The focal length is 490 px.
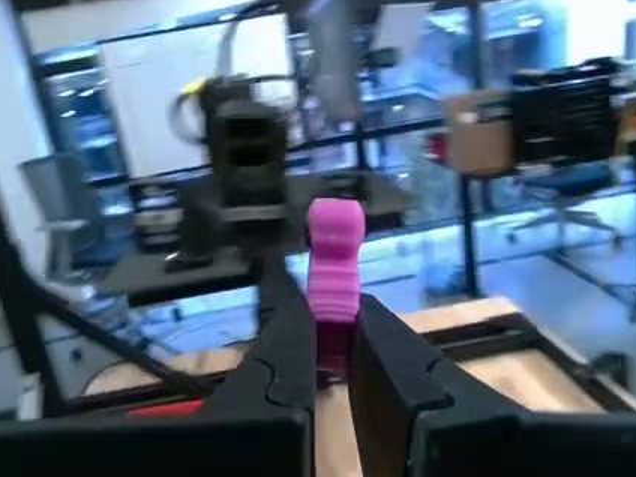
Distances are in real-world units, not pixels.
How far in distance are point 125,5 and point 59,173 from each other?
49.99 inches

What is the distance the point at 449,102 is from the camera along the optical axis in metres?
2.350

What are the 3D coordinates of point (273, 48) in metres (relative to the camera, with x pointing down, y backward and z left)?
(-1.240, -3.136, 0.293)

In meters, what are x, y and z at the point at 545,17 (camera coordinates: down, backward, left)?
(-1.563, -3.459, -1.597)

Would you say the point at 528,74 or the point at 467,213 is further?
the point at 467,213

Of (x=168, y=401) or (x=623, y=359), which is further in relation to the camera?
(x=168, y=401)

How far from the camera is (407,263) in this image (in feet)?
10.909

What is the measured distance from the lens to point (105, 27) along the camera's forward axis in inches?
125.47

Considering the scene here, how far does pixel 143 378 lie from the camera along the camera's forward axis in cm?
79.5

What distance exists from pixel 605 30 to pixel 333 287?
424.9 centimetres

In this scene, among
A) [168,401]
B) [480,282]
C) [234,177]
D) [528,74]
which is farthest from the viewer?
[480,282]

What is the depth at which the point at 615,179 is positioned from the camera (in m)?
3.144

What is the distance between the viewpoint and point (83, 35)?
10.480 feet

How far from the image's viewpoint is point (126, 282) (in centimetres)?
112.3

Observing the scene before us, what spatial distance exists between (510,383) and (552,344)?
10.1 centimetres

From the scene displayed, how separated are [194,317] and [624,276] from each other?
8.198ft

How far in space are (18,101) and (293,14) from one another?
1.975 m

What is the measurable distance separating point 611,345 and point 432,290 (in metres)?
0.956

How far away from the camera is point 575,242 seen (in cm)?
328.6

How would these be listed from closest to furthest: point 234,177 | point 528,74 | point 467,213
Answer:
point 234,177 → point 528,74 → point 467,213

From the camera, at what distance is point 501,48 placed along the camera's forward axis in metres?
3.496

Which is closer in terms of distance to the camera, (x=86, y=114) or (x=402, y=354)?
(x=402, y=354)

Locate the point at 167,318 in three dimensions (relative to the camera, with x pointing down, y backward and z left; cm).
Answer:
(51.4, -307.4, 97.2)
